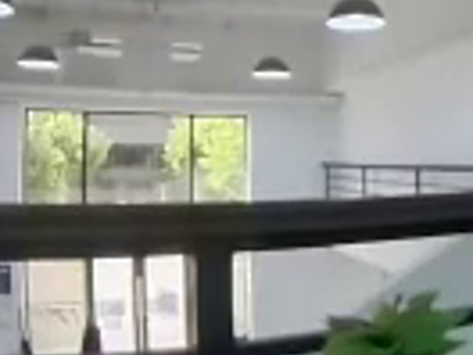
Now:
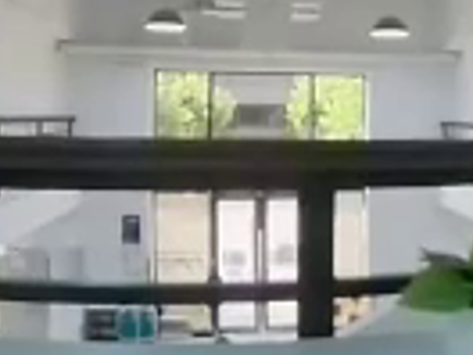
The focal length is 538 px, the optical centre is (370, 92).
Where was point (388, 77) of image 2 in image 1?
[269, 118]
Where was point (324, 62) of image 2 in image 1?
[203, 103]
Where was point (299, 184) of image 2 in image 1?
[197, 239]
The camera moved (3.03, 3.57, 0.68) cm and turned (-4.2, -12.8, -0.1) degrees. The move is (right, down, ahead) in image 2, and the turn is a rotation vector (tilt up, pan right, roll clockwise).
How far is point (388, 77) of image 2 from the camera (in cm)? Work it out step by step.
Same point in image 1: (269, 118)
Lens distortion: small
Corrected for the turn = (269, 118) rotated by (4.2, 12.8, 0.1) degrees = (390, 78)
Shift in x = 390 - 388 = 2 px, too small to triangulate
Estimated depth ~ 642.7 cm
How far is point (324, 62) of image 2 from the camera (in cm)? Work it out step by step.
Same point in image 1: (203, 103)
Lens distortion: small
Corrected for the turn = (203, 103) rotated by (4.2, 12.8, 0.1) degrees = (328, 64)
Shift in x = 328 - 324 = 4 px, too small to triangulate
Estimated depth ~ 634.2 cm
